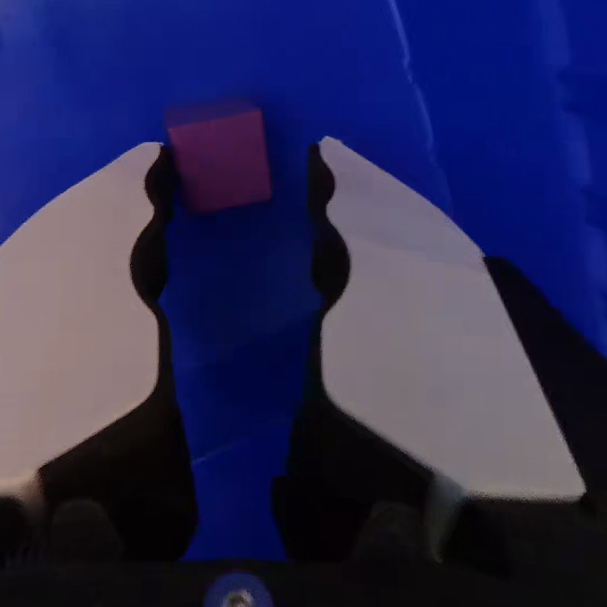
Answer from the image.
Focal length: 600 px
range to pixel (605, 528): 7 cm
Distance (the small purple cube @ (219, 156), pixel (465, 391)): 7 cm
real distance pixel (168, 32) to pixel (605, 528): 12 cm
